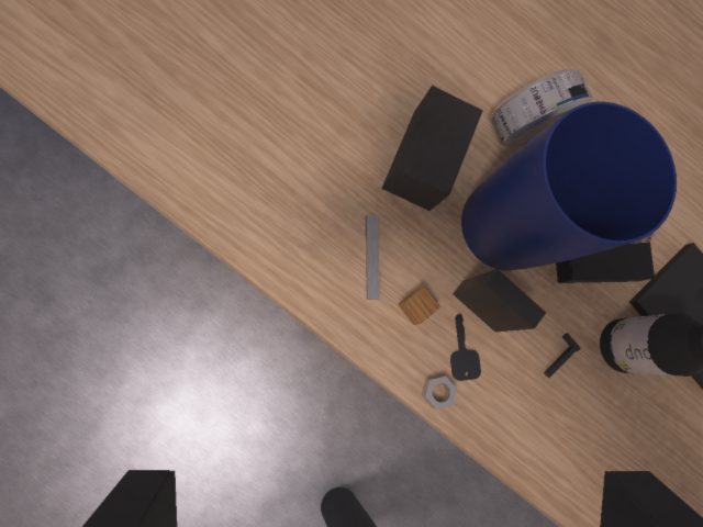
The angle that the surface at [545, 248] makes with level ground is 89 degrees.
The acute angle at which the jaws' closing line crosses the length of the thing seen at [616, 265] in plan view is 3 degrees.
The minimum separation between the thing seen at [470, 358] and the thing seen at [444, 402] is 8 mm.
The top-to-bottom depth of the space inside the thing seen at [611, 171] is 153 mm.
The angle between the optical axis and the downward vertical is 14 degrees.
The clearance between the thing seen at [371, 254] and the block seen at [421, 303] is 18 mm.
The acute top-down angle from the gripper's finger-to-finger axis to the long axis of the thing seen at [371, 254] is 89 degrees.
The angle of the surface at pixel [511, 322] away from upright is 0 degrees.
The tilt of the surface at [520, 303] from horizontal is 0 degrees.
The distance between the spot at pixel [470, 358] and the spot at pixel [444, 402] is 49 mm.
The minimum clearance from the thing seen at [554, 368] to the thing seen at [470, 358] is 62 mm.
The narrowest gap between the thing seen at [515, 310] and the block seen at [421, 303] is 24 mm.
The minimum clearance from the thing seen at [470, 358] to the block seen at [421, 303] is 22 mm.
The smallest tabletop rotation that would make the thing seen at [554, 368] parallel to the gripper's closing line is 41 degrees.
